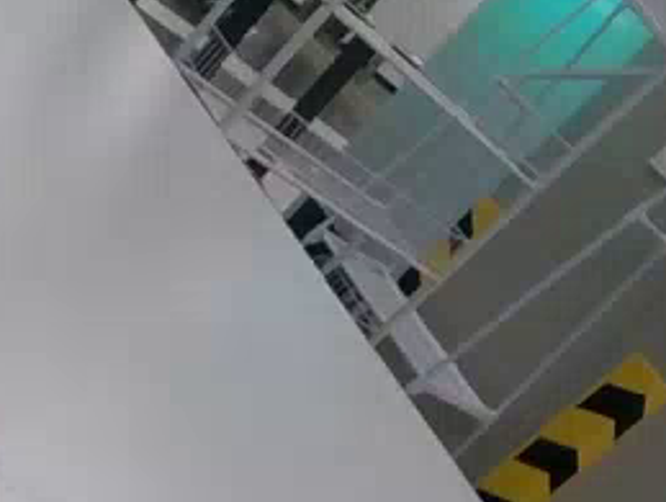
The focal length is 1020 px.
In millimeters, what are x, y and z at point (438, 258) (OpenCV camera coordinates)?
(265, 24, 2705)

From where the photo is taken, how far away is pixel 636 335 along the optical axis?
2348 mm

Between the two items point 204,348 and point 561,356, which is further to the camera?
point 561,356

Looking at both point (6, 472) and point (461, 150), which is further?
point (461, 150)

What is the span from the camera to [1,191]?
481 mm

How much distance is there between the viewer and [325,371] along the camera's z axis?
61.8 cm

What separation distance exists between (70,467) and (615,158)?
7.649ft

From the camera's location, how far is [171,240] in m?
0.598

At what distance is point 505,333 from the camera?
8.283ft

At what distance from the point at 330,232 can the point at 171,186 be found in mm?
1893

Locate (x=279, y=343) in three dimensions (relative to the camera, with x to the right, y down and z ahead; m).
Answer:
(-0.033, 0.055, 0.597)

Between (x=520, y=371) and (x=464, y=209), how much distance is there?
1.660 feet

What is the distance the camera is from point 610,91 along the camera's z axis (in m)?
2.592

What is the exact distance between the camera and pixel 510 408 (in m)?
2.423

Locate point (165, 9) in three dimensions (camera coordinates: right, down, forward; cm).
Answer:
(-110.1, -158.2, 665.4)

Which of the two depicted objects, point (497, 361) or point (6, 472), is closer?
point (6, 472)

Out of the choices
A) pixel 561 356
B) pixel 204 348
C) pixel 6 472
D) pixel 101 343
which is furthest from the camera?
pixel 561 356

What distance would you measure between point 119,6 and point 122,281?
0.586m

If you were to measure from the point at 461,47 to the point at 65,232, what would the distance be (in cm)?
270.4

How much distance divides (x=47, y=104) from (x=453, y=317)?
2.099 m

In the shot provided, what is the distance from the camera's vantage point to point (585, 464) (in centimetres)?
235.7

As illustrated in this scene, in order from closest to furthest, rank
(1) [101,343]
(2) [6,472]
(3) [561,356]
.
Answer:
(2) [6,472] → (1) [101,343] → (3) [561,356]

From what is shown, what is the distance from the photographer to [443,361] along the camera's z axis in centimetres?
219.1
